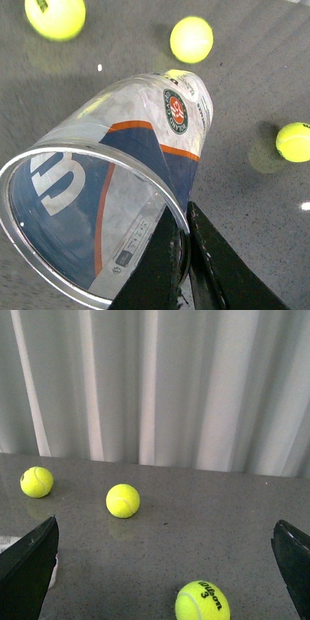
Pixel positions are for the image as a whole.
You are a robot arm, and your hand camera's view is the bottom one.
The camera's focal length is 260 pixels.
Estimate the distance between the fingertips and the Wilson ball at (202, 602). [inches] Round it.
10 in
